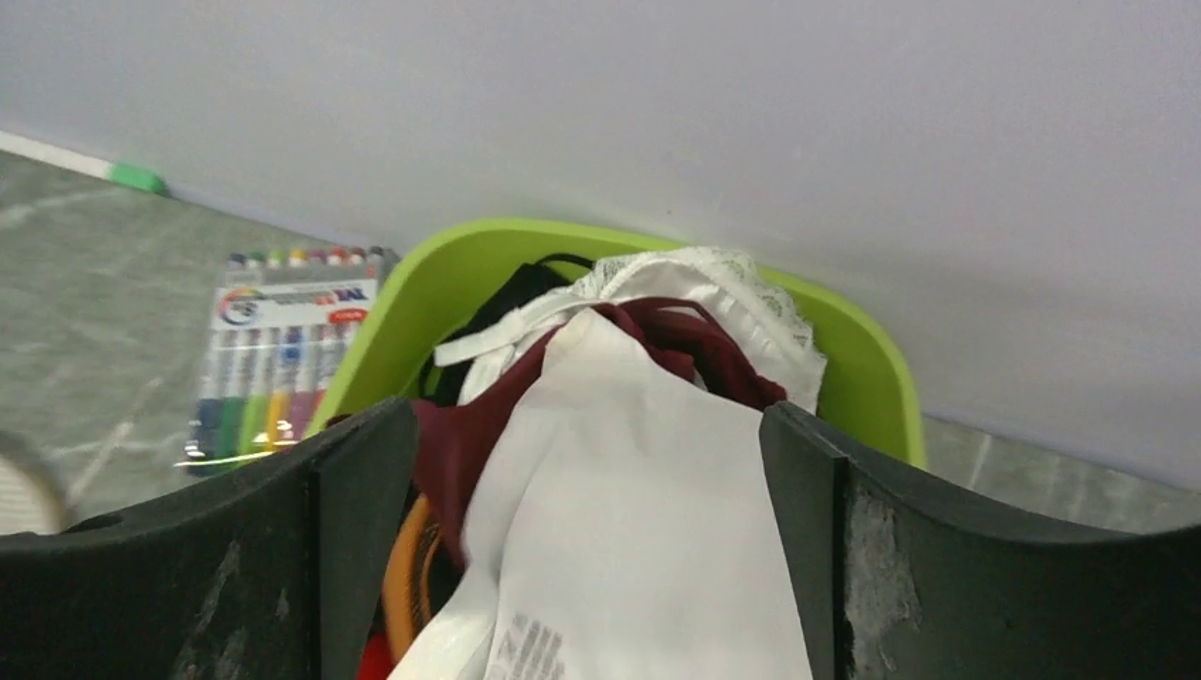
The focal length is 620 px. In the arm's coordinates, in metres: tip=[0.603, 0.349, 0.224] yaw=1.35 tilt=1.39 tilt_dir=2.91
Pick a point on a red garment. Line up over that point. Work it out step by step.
Red garment: pixel (686, 340)
Spot straight below the gripper: (573, 505)
Error right in the image: about 0.051 m
Error up in the image: about 0.085 m
Image right, in the arm's axes = (cos(yaw), sin(yaw)) = (cos(1.35), sin(1.35)) = (0.219, 0.976)
Image up, in the arm's axes = (-sin(yaw), cos(yaw)) = (-0.976, 0.219)
Move = error right * image right + error up * image up = 0.051 * (0.219, 0.976) + 0.085 * (-0.976, 0.219) = (-0.072, 0.068) m
Goal = tip + move = (0.603, 0.349) + (-0.072, 0.068) = (0.531, 0.417) m
Length of the move = sqrt((-0.072)^2 + 0.068^2) = 0.099 m
Already lined up (within 0.02 m)? 0.099 >= 0.02, so no
